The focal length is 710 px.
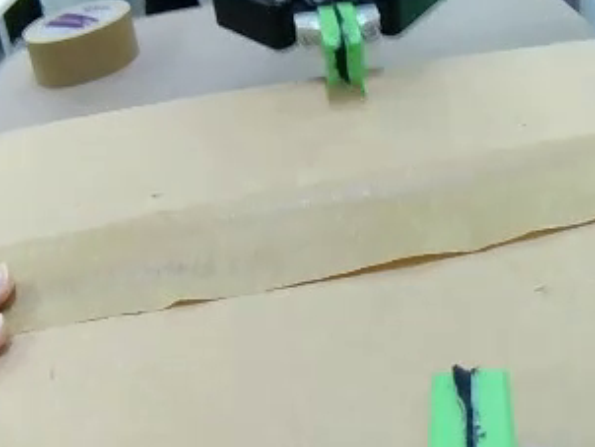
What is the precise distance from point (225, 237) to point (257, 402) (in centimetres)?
7.3

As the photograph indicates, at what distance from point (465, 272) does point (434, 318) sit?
0.070 ft

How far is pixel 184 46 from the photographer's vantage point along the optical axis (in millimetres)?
692

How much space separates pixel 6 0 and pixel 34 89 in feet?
1.733

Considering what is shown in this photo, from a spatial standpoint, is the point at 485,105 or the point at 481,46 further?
the point at 481,46

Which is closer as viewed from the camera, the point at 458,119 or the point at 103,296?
the point at 103,296

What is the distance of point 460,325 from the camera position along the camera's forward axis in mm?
194

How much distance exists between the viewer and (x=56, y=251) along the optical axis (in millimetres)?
251

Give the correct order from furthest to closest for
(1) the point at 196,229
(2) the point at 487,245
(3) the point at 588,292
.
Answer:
(1) the point at 196,229 > (2) the point at 487,245 > (3) the point at 588,292

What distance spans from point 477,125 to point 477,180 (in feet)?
0.132

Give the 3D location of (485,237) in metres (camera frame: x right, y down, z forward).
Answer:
(0.060, 0.005, 0.222)

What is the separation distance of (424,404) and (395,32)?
220 millimetres

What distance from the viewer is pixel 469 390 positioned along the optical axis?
141 millimetres

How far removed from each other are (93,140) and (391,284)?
0.167m

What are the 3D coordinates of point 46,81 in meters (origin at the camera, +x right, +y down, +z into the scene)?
(-0.246, -0.133, 0.653)

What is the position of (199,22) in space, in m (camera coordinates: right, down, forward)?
(-0.109, -0.213, 0.742)

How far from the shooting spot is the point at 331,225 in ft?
0.781

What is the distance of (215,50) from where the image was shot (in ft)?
2.198

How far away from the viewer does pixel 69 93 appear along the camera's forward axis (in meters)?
0.638

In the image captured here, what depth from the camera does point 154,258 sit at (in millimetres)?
239

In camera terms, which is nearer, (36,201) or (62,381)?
(62,381)

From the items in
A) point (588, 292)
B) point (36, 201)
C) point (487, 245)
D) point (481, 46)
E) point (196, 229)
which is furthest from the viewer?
point (481, 46)

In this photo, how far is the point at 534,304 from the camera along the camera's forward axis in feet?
0.641
